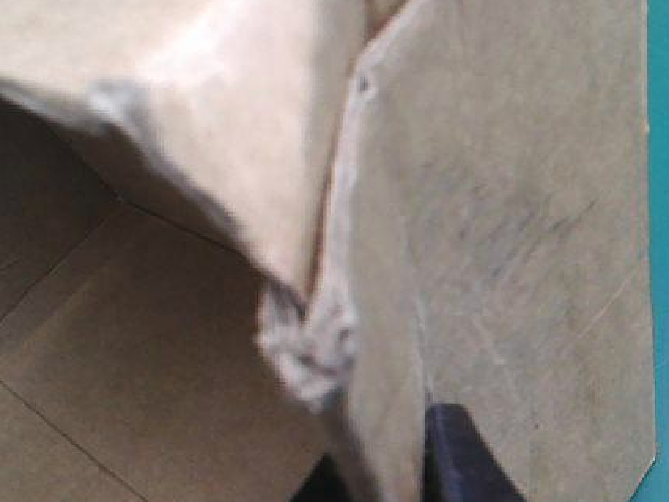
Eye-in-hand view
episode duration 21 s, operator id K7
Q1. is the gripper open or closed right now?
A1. It's partly open, with cardboard between its two dark fingers.

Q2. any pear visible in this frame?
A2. No, there's no pear in view.

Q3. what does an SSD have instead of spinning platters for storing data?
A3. An SSD stores data in flash memory chips.

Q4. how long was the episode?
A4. The episode was 21 s long.

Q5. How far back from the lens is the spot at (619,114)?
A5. 5.2 in

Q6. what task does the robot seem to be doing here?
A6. It looks like it's handling a flap of a cardboard box, maybe to open or close it.

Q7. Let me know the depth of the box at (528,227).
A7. 4.8 in

